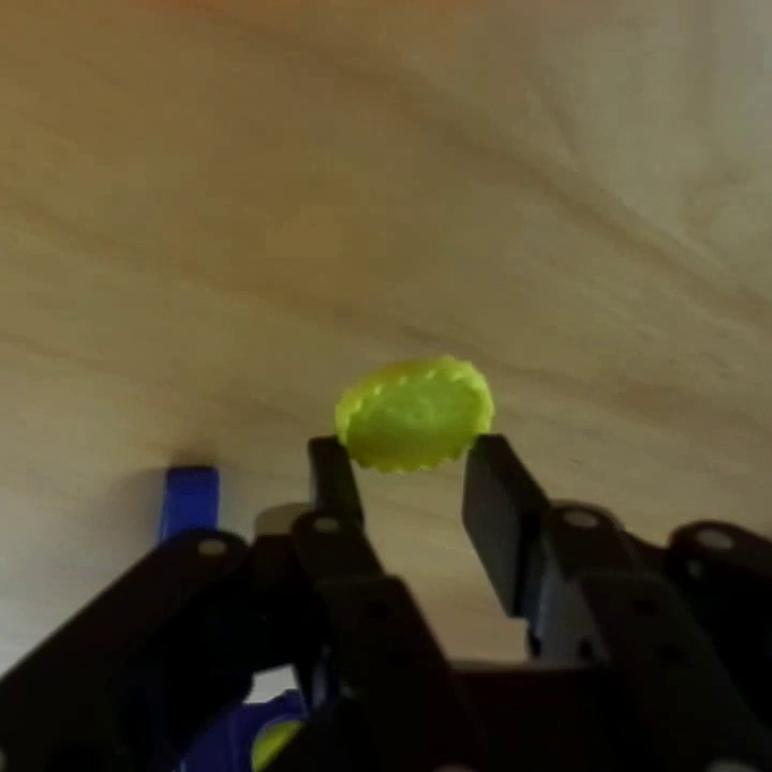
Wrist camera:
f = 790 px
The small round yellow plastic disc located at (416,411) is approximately 3 cm in width.
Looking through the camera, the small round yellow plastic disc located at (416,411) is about 16 cm away.
